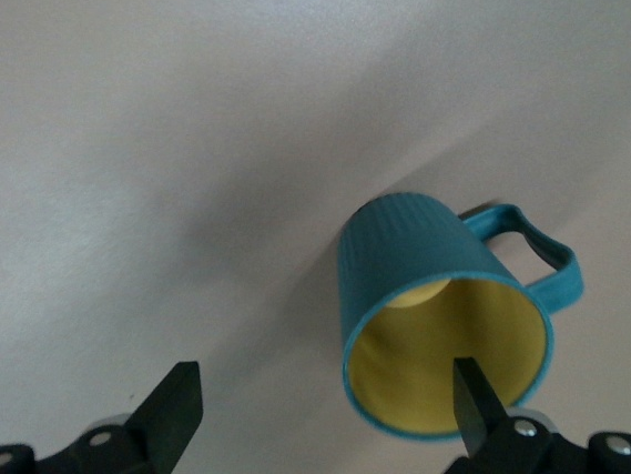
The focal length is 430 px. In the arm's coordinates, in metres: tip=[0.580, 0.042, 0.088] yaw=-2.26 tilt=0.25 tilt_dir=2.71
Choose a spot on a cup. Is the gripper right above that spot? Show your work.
Cup: at (416, 258)
Where the gripper would land: (326, 254)
Error right in the picture ≈ 0.037 m
Error up in the picture ≈ 0.033 m
Picture right, in the arm's axes = (cos(yaw), sin(yaw)) = (cos(-2.26), sin(-2.26)) = (-0.636, -0.772)
Picture up, in the arm's axes = (-sin(yaw), cos(yaw)) = (0.772, -0.636)
Move = error right × picture right + error up × picture up = 0.037 × (-0.636, -0.772) + 0.033 × (0.772, -0.636) = (0.002, -0.050) m
Goal = tip + move = (0.580, 0.042) + (0.002, -0.050) = (0.582, -0.008) m
Length of the move = √(0.002² + (-0.050)²) = 0.050 m
Lined up (within 0.02 m)? 0.050 ≥ 0.02, so no
